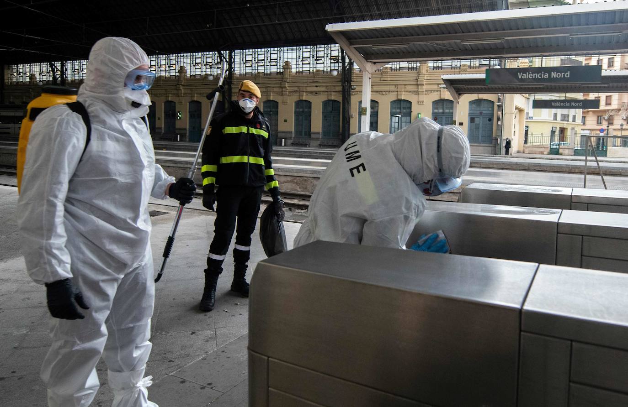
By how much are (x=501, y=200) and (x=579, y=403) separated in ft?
10.6

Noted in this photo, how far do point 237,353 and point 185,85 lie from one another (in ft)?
116

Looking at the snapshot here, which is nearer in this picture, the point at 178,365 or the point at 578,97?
the point at 178,365

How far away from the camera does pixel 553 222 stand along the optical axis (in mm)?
2383

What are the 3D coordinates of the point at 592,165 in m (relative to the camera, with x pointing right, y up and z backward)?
(8.69, 1.18, -15.02)

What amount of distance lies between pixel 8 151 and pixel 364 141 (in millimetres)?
16866

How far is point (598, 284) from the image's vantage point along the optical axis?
1.17 meters

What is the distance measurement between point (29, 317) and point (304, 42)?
28130mm

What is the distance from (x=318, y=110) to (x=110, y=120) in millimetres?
30668

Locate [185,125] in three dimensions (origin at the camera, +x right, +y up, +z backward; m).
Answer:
(-9.60, 5.82, -35.88)

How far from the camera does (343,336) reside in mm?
1229

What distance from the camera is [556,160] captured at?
1950 cm

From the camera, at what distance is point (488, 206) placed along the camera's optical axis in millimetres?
2891

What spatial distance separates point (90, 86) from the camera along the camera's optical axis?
6.78 ft

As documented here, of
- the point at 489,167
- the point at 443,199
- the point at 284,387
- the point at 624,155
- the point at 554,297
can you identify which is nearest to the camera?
the point at 554,297

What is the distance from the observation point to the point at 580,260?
2355mm

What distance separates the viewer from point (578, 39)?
420 inches

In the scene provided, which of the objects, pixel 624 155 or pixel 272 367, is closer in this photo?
pixel 272 367

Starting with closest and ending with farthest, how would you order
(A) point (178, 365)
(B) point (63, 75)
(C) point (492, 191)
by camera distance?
(A) point (178, 365), (C) point (492, 191), (B) point (63, 75)

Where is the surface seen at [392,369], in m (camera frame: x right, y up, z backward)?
(0.19, -0.41, -1.18)

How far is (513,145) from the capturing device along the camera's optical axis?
3044cm

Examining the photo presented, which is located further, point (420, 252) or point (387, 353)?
point (420, 252)

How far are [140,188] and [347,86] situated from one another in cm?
2890
